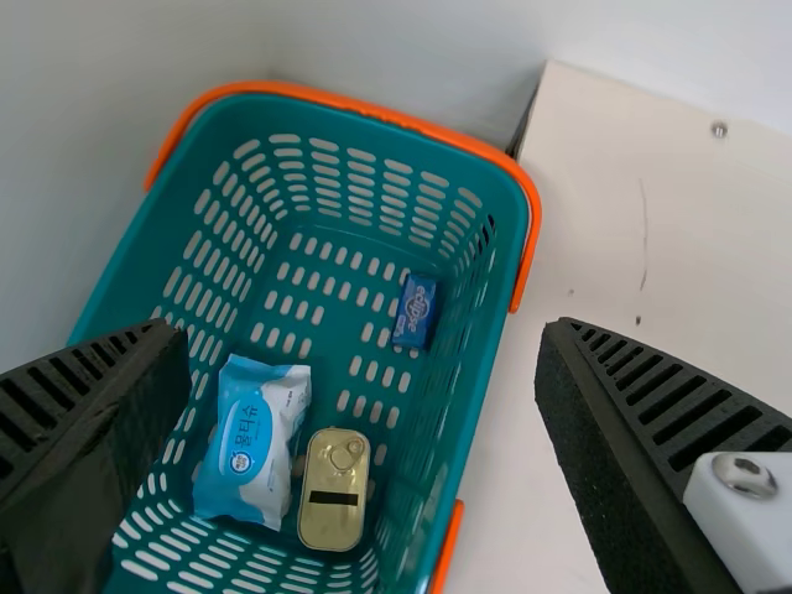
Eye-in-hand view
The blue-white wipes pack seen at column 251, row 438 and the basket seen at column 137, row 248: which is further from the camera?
Out of the blue-white wipes pack seen at column 251, row 438 and the basket seen at column 137, row 248, the one further from the camera is the blue-white wipes pack.
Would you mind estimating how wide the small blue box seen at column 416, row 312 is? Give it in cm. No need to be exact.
For the small blue box seen at column 416, row 312, the width is 4 cm.
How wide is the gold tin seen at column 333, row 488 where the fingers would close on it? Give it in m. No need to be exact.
The gold tin seen at column 333, row 488 is approximately 0.06 m in width.
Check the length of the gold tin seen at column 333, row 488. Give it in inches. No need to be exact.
Based on the photo, the length of the gold tin seen at column 333, row 488 is estimated at 4 in.
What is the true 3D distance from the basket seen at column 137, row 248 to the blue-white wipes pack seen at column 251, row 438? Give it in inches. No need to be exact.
The Euclidean distance from the basket seen at column 137, row 248 to the blue-white wipes pack seen at column 251, row 438 measures 8 in.
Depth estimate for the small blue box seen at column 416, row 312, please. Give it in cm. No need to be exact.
Along the camera's viewing axis, the small blue box seen at column 416, row 312 is 50 cm out.
